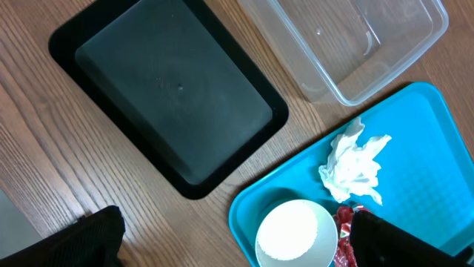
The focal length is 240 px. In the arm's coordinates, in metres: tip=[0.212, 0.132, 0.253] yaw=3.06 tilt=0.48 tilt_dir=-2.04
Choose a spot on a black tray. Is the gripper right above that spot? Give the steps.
Black tray: at (164, 69)
Spot straight below the gripper: (203, 154)
Gap right in the image ≈ -0.056 m
Gap up in the image ≈ 0.121 m
Image right, in the arm's axes = (cos(yaw), sin(yaw)) = (cos(3.06), sin(3.06)) = (-0.997, 0.082)
Image up, in the arm's axes = (-sin(yaw), cos(yaw)) = (-0.082, -0.997)
Move = gap right × image right + gap up × image up = -0.056 × (-0.997, 0.082) + 0.121 × (-0.082, -0.997) = (0.046, -0.125) m
Goal = tip + move = (0.212, 0.132) + (0.046, -0.125) = (0.258, 0.007) m
Length of the move = √(0.046² + (-0.125)²) = 0.133 m
Lined up (within 0.02 m)? 0.133 ≥ 0.02, so no
